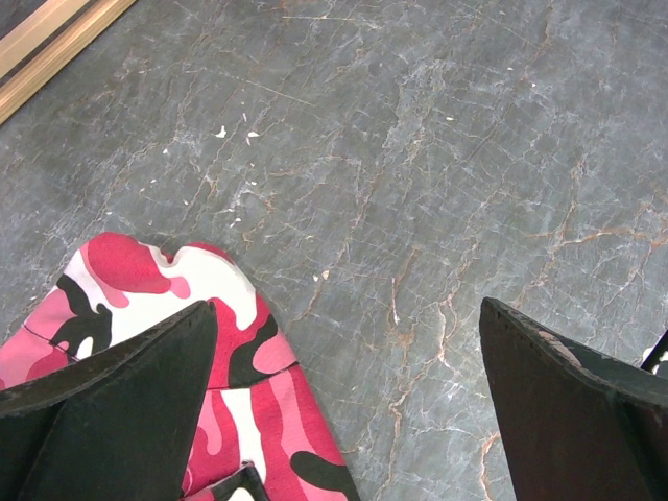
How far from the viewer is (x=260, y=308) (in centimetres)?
30.2

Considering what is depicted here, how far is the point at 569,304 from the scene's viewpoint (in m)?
0.319

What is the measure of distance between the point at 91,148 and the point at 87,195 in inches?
1.58

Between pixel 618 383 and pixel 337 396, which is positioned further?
pixel 337 396

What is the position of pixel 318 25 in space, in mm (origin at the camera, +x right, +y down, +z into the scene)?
(-13, -194, 390)

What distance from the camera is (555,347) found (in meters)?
0.098

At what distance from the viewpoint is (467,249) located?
1.091 ft

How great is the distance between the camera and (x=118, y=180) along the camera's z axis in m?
0.356

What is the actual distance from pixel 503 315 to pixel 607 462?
0.054 m

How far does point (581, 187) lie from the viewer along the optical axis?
343 millimetres

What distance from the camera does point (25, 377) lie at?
292mm

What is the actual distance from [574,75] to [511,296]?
0.659 feet

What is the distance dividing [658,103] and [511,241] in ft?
0.590

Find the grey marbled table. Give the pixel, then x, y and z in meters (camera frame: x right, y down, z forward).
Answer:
(486, 157), at (0.121, -0.074, 0.352)

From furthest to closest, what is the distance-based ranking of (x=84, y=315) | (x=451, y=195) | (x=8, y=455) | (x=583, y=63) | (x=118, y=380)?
1. (x=583, y=63)
2. (x=451, y=195)
3. (x=84, y=315)
4. (x=118, y=380)
5. (x=8, y=455)

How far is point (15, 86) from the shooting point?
36.4 cm

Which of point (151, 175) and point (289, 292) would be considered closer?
point (289, 292)

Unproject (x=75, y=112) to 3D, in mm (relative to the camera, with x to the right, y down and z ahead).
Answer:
(-210, -113, 374)

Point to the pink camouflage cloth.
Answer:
[174,303]
